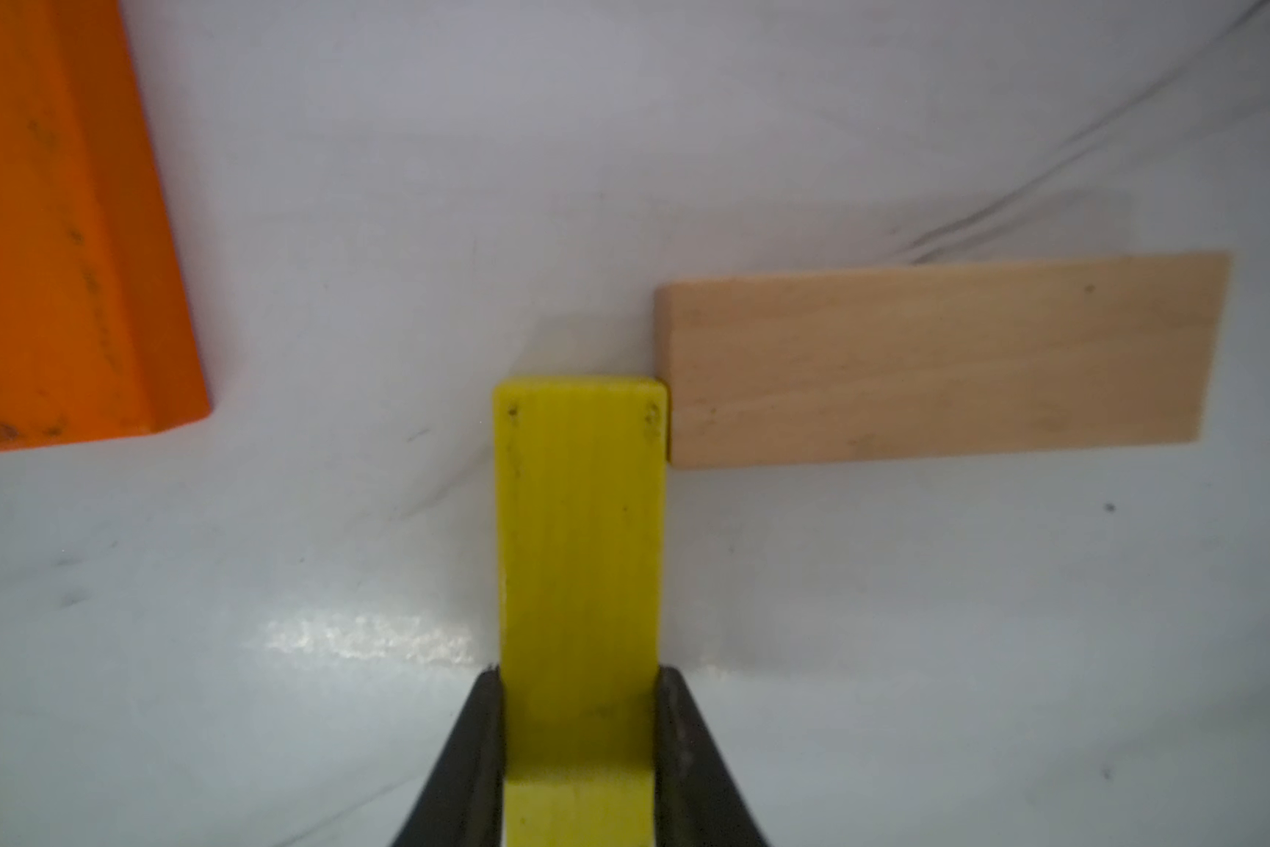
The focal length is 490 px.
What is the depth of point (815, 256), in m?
0.088
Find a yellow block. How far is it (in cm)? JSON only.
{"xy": [578, 433], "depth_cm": 7.8}
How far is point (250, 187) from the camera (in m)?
0.083
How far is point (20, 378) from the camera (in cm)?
7.6
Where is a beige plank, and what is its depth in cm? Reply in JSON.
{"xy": [901, 362], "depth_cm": 7.9}
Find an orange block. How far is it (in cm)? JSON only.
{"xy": [20, 136], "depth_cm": 7.0}
